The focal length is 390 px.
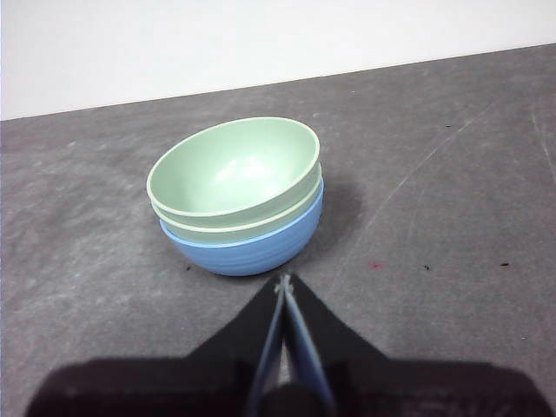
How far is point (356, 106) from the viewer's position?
1.940 feet

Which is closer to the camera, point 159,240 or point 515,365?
point 515,365

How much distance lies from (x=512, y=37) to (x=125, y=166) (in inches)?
24.80

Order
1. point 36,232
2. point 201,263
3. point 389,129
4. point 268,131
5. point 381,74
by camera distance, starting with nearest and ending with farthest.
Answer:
1. point 201,263
2. point 268,131
3. point 36,232
4. point 389,129
5. point 381,74

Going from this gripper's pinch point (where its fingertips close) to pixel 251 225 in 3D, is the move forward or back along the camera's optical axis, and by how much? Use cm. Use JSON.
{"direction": "forward", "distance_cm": 13.0}

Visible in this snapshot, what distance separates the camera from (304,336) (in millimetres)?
91

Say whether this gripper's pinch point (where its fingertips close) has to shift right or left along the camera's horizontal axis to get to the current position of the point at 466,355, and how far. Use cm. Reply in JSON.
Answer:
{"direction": "right", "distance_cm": 10.7}

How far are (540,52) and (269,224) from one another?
60.4 centimetres

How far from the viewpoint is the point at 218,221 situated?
25.9 cm

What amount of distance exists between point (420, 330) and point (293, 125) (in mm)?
182

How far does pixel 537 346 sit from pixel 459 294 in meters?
0.05

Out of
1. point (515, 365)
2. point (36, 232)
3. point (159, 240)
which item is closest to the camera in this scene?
point (515, 365)

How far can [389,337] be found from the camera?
251mm

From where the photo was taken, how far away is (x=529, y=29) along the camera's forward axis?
24.19 inches

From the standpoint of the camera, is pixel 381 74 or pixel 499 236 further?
pixel 381 74

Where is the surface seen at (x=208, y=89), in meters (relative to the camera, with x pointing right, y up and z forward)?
(-0.147, 0.224, 0.751)

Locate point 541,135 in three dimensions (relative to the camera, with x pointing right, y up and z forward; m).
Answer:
(0.273, 0.076, 0.419)

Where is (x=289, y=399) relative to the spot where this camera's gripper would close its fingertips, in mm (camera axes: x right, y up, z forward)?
(1, -15, -51)

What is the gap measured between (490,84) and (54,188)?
622 mm

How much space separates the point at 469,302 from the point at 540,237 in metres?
0.09

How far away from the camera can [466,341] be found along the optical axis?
0.784 feet

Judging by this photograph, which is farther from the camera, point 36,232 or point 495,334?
point 36,232

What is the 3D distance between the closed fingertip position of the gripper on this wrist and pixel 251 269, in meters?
0.16

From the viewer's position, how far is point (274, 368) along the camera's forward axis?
0.367 ft

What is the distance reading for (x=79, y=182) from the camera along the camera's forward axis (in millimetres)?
540

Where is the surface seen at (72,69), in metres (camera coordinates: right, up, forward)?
(-0.410, 0.267, 0.760)

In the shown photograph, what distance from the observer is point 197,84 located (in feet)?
2.44
